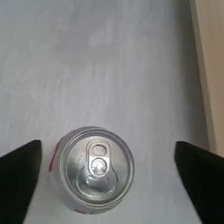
> Distance from the silver canned beverage located at (94,166) to the spot at (107,33) in millimeters? Return JSON.
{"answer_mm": 253}
> farther from camera: the silver canned beverage located at (94,166) or the spot at (130,125)? Return JSON.
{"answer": "spot at (130,125)"}
> Could you figure out which of the spot at (0,175) and the spot at (90,70) is farther away? Return JSON.
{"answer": "spot at (90,70)"}
> Please report the distance between the lens and the spot at (77,218). Use millimeters. Return JSON.
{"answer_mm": 238}
> Estimate depth: the spot at (59,54). Use millimeters. Return JSON.
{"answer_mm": 301}
> how far is it the spot at (0,175) to the spot at (59,54)
Use millimeters. Return JSON.
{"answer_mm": 262}
> Is the spot at (107,33) more than 160 mm from where the picture was taken? Return JSON.
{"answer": true}
